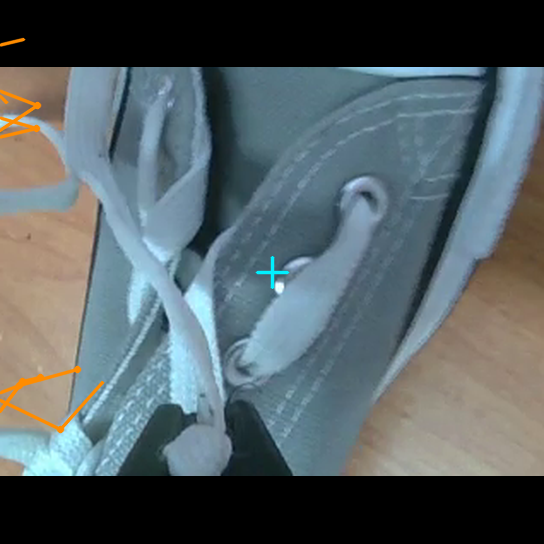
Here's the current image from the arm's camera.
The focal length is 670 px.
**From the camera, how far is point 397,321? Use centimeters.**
About 12.6 cm.

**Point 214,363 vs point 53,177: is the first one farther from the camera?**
Nope.

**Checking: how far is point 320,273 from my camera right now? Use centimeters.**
About 11.1 cm.

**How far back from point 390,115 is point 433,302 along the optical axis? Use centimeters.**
About 2.3 cm.

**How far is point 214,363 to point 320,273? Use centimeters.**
About 2.2 cm.

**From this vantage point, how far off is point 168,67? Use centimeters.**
About 12.8 cm.

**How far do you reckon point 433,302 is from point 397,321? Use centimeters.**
About 1.2 cm.

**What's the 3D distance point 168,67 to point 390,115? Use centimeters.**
About 4.6 cm.

